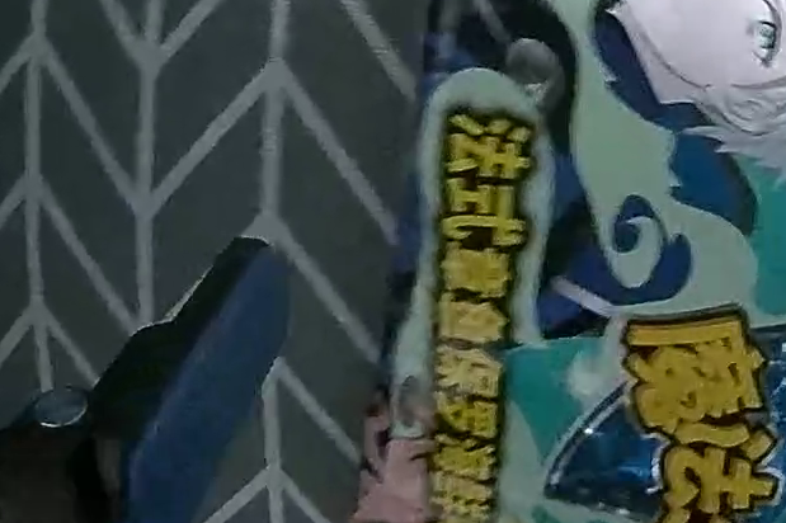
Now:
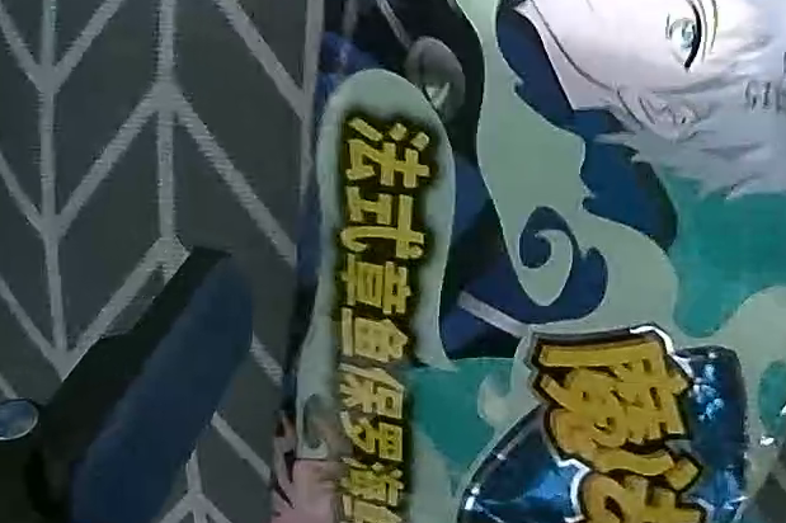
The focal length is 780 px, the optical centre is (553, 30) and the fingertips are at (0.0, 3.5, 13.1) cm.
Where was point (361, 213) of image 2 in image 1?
[462, 203]
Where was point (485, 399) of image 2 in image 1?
[575, 376]
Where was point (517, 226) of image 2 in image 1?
[609, 214]
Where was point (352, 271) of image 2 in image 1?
[452, 257]
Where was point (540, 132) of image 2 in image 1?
[632, 126]
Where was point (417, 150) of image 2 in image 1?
[516, 143]
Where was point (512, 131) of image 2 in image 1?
[605, 125]
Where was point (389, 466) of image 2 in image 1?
[481, 442]
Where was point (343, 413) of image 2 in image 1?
[439, 392]
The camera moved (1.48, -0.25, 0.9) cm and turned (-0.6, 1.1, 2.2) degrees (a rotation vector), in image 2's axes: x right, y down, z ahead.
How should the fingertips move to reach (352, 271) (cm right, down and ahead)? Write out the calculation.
Same point in image 1: (452, 257)
Lens distortion: too large to triangulate
Estimated depth ≈ 11.4 cm
Right of the camera ≈ -3.1 cm
Down from the camera ≈ 3.7 cm
From the fingertips = (right, down, depth) - fingertips = (-3.1, 3.7, 11.4) - (0.0, 3.5, 13.1) = (-3.1, 0.2, -1.7) cm
Between the fingers? maybe
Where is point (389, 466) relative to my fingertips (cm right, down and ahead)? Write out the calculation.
Same point in image 1: (481, 442)
Lens distortion: too large to triangulate
Estimated depth ≈ 11.3 cm
Right of the camera ≈ -2.7 cm
Down from the camera ≈ 7.2 cm
From the fingertips = (right, down, depth) - fingertips = (-2.7, 7.2, 11.3) - (0.0, 3.5, 13.1) = (-2.7, 3.7, -1.8) cm
Between the fingers? no
